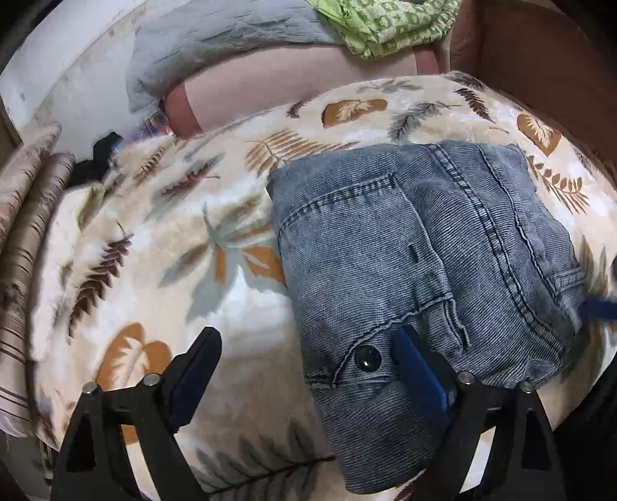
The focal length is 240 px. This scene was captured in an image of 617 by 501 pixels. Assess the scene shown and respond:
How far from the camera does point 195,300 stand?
0.193m

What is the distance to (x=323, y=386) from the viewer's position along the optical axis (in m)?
0.111

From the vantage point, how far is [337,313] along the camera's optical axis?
0.126 meters

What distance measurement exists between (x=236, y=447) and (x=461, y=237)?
196 millimetres

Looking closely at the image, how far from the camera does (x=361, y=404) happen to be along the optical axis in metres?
0.098

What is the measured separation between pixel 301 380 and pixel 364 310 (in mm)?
61

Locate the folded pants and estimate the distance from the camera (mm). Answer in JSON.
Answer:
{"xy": [420, 268], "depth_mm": 128}

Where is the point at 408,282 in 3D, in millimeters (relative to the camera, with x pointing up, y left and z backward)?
(-17, -56, -127)

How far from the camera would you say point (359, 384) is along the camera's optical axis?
0.340 ft

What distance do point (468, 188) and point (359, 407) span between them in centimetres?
15.9

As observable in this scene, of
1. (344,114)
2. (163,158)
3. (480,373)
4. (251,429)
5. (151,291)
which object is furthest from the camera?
(163,158)

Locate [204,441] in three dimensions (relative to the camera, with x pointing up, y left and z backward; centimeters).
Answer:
(-13.0, 7.1, -11.5)

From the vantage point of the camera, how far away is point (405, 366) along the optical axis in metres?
0.091

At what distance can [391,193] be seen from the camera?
0.518 ft

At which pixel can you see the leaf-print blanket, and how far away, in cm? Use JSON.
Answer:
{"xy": [169, 249], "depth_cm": 24.7}

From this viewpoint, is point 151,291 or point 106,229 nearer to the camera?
point 151,291

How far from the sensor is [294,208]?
0.567 ft

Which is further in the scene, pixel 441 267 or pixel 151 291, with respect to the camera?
pixel 151 291
